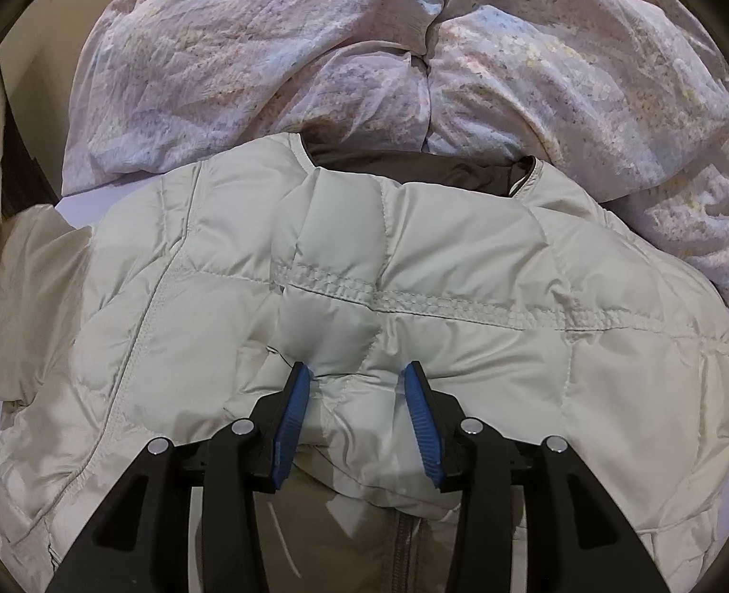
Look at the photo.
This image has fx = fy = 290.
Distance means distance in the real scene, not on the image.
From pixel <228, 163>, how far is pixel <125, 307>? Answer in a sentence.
A straight line from pixel <228, 163> to pixel <125, 307> would be 13.3 cm long.
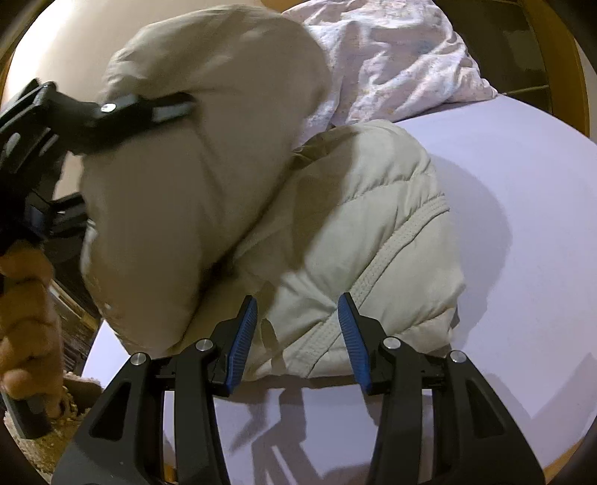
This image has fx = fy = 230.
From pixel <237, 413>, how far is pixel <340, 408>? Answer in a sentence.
A straight line from pixel <237, 413> to pixel <340, 408> would be 8.2 cm long.
